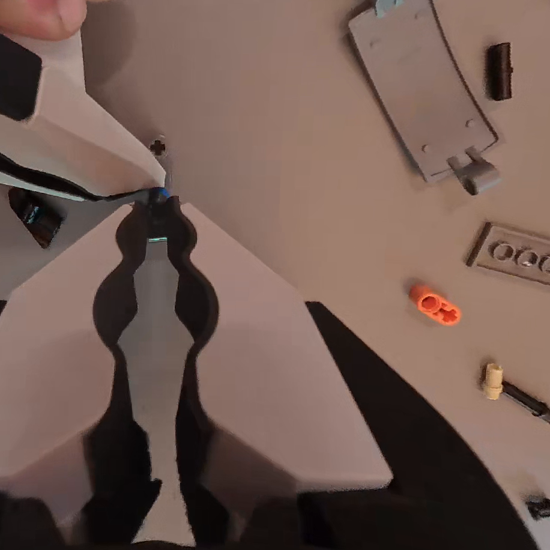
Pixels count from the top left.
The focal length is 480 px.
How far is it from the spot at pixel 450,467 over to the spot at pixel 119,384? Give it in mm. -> 48 mm.
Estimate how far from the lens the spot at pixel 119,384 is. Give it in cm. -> 7 cm.
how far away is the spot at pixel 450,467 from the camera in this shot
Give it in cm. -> 7 cm.
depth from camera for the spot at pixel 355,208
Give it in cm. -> 17 cm.
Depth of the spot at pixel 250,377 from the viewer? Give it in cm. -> 8 cm.
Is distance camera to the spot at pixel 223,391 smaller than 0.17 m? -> Yes.
